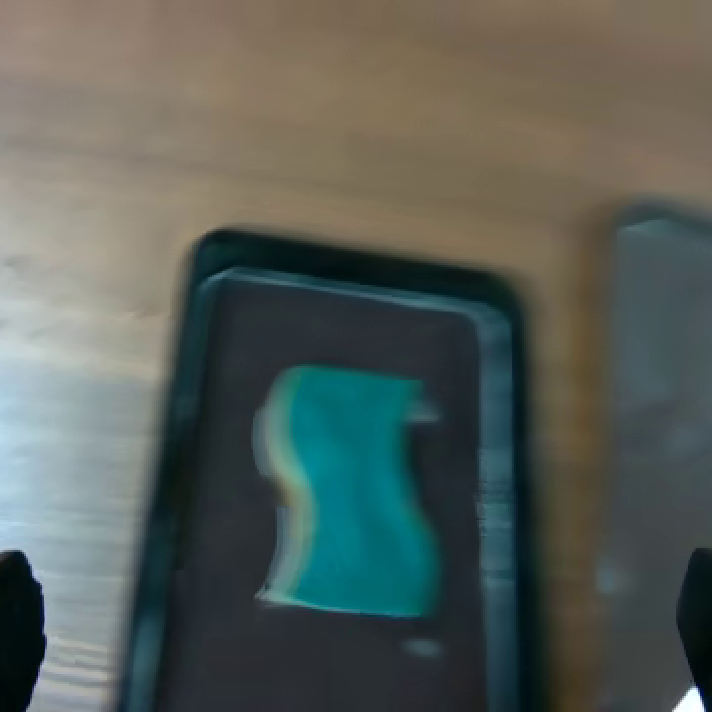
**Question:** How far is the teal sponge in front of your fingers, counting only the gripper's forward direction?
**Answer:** 17.2cm

